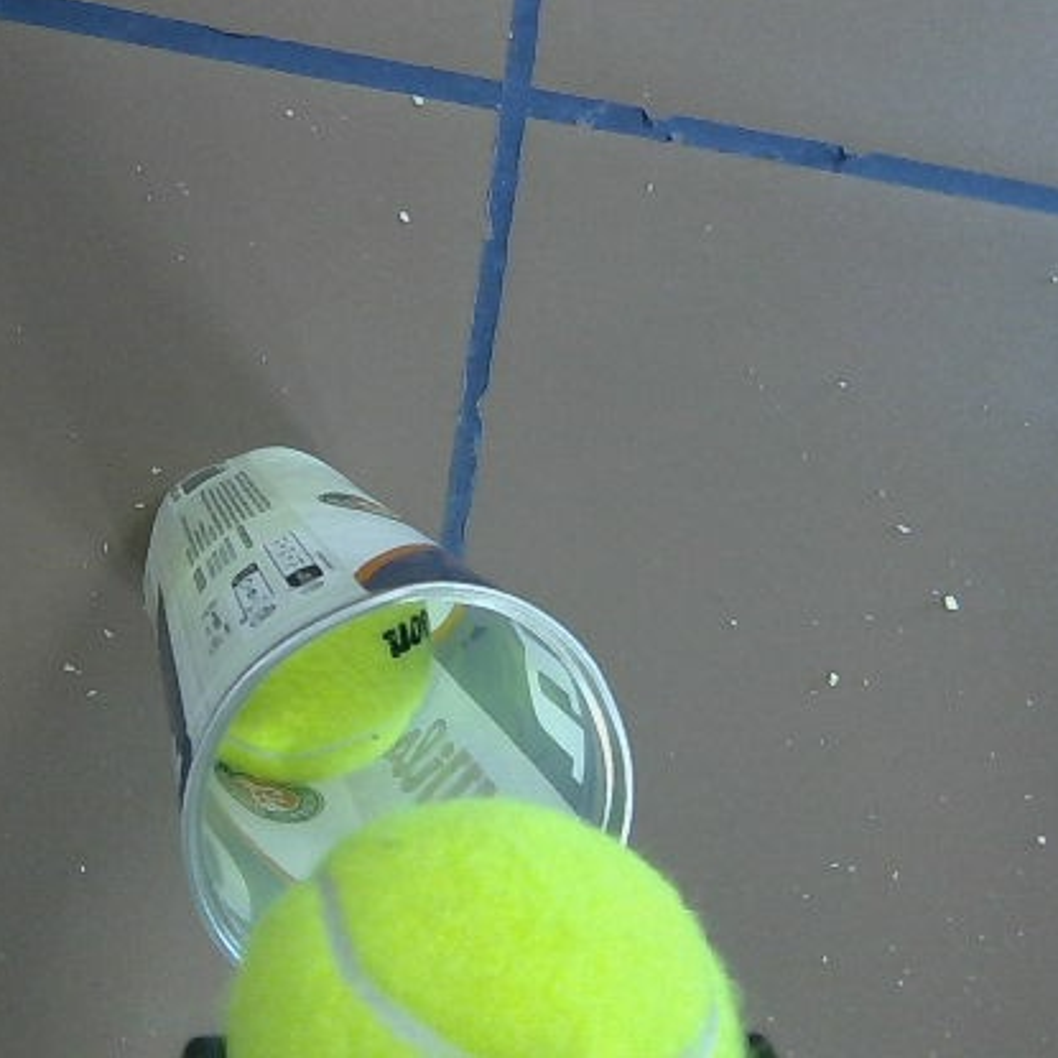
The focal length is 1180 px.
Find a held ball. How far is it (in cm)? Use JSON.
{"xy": [470, 939], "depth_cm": 14.7}
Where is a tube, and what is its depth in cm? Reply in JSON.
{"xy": [246, 579], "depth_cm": 23.3}
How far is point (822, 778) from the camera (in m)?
0.460
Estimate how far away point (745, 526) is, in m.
0.437
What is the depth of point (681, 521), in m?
0.431
